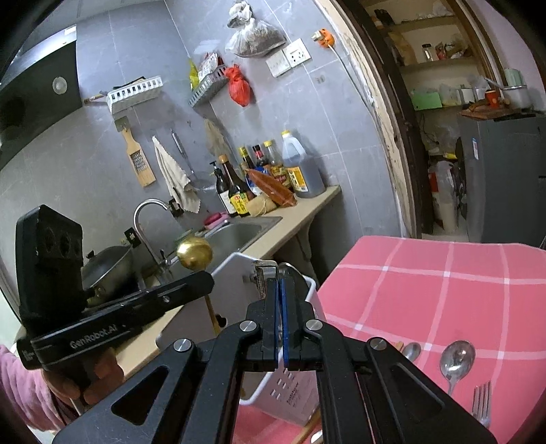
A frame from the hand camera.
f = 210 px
<question>Depth of the table seen at (444, 273) from the viewer? I need it in m. Roughly is fine. Tell me briefly.</question>
<answer>Depth: 0.22m.</answer>
<question>The gold spoon seen at (194, 253) or the spot at (154, 203): which one is farther away from the camera? Answer in a sentence.</question>
<answer>The more distant is the spot at (154, 203).</answer>
<question>Straight-line distance, the gold spoon seen at (194, 253) to the table seen at (444, 273)? I need it in m. Roughly is fine. Tell me briefly.</question>
<answer>Straight line: 0.31m.</answer>
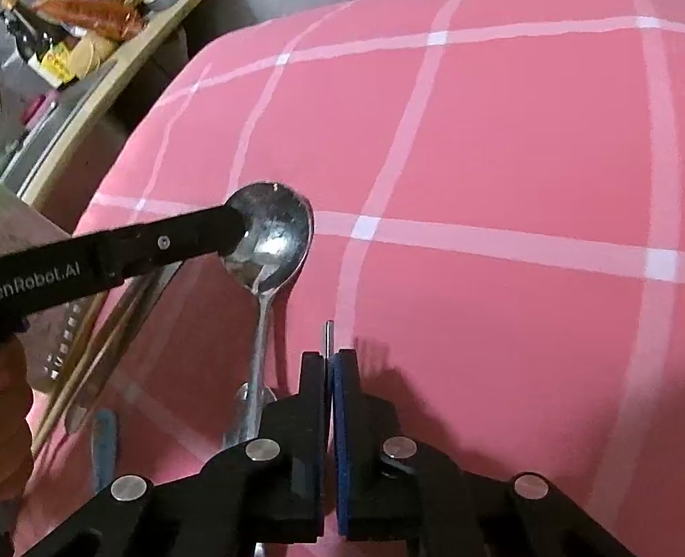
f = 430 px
<question>Depth of the spot at (461, 24) from the viewer? I need it in m. Roughly is fine. Tell me briefly.</question>
<answer>Depth: 0.17m.</answer>
<question>The spot at (110, 326) or the thin metal utensil seen at (328, 336): which one is farther away from the camera? Answer in a sentence.</question>
<answer>The more distant is the spot at (110, 326).</answer>
<question>Straight-line distance, the spot at (448, 108) to the thin metal utensil seen at (328, 336)? I need it in m. Roughly is fine. Tell me briefly.</question>
<answer>Straight line: 0.10m.</answer>
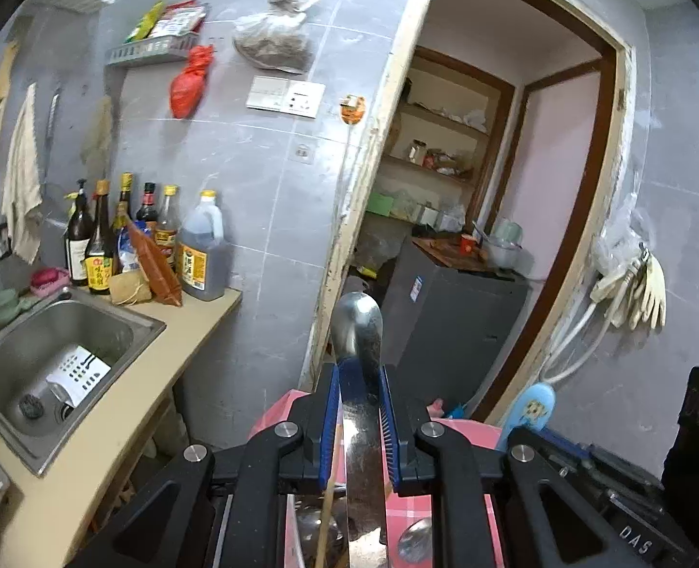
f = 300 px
<question>Depth of the spot at (235, 166) from the viewer? I need it in m. Roughly is fine. Tell me briefly.</question>
<answer>Depth: 0.64m.</answer>
<question>The spot at (480, 210) or the steel spoon seen at (358, 328): which one is farther away from the camera? Answer in a sentence.</question>
<answer>The more distant is the spot at (480, 210).</answer>
<question>Straight-line distance, the steel spoon seen at (358, 328) to the spot at (509, 130)? I need it in m. Roughly is fine. Tell me briefly.</question>
<answer>Straight line: 2.06m.</answer>
